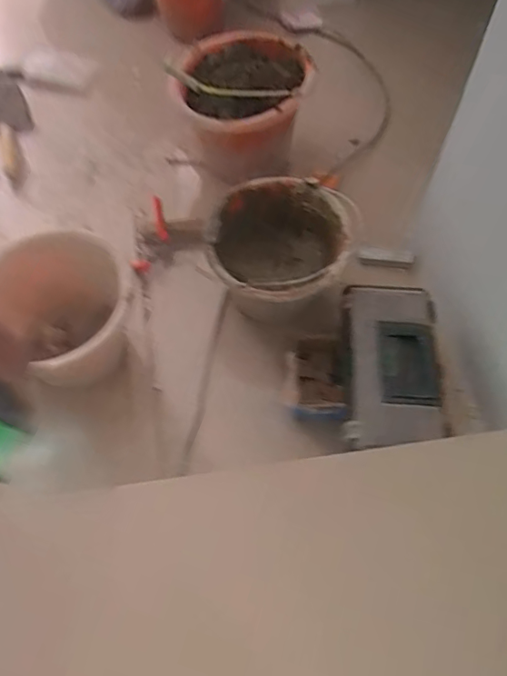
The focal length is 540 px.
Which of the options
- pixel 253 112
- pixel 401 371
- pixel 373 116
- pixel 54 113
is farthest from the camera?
pixel 54 113

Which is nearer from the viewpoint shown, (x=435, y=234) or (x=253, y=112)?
(x=253, y=112)

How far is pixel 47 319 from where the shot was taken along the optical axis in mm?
961

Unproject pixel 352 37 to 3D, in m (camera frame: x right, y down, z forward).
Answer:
(0.247, -0.752, 1.357)

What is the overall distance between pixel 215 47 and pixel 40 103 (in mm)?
482

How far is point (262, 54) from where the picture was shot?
1.065m

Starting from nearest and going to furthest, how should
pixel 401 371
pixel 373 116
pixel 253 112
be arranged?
1. pixel 401 371
2. pixel 253 112
3. pixel 373 116

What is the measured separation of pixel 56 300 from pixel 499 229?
106.3 cm

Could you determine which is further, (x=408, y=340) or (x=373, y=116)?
(x=373, y=116)

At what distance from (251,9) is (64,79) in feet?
1.689

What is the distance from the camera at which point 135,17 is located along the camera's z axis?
1.498 metres

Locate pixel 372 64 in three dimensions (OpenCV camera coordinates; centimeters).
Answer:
(29.5, -68.1, 134.6)

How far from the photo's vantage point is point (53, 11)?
64.63 inches

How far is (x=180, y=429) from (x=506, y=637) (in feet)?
1.744

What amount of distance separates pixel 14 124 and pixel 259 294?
80.5 cm

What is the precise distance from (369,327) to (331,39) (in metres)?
0.924

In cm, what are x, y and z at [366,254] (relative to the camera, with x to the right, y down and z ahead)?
(21.7, -15.9, 103.7)

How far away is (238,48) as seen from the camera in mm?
1058

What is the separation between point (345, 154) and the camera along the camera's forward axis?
1.179 meters

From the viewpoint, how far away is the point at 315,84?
1079 mm

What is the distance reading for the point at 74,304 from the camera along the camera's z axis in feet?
3.077

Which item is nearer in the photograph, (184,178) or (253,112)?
(253,112)

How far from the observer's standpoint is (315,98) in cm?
110.4
